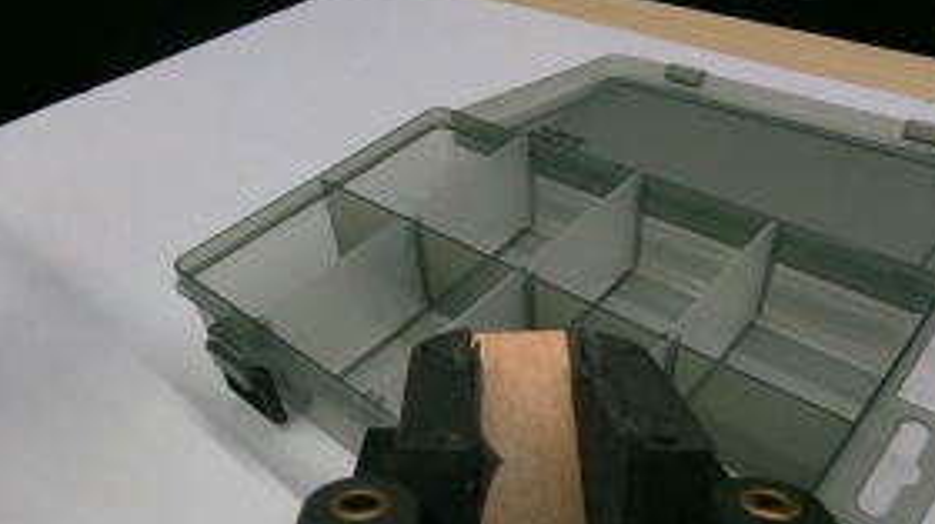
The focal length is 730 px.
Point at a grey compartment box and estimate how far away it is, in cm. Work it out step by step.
Pixel: (736, 221)
Endpoints: (262, 210), (932, 332)
Size in the image = sqrt((932 - 262)**2 + (332 - 210)**2) = 681 px
Real size ~ 21.1 cm
Distance from the camera = focal length * real size / size in the image = 730 * 21.1 / 681 = 22.6 cm
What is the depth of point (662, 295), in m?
0.261
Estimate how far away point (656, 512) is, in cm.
7.2
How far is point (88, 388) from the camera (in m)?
0.258
